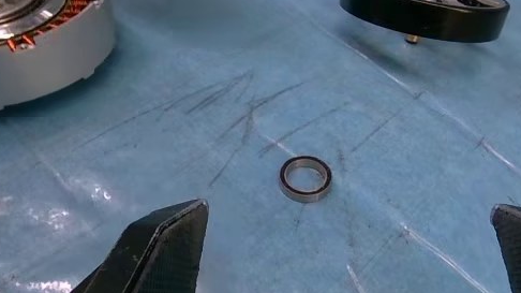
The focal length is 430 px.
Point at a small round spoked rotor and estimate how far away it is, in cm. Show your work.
Position in the image: (418, 2)
Edges: (341, 4), (509, 7)
Span in pixels = √((509 − 341)² + (7 − 4)²) = 168 px
Physical span ≈ 8.0 cm
Depth = focal length × physical span / span in pixels = 430 × 8.0 / 168 = 20.5 cm
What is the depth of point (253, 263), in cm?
14.1
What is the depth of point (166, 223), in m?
0.081
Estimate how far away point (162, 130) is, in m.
0.173
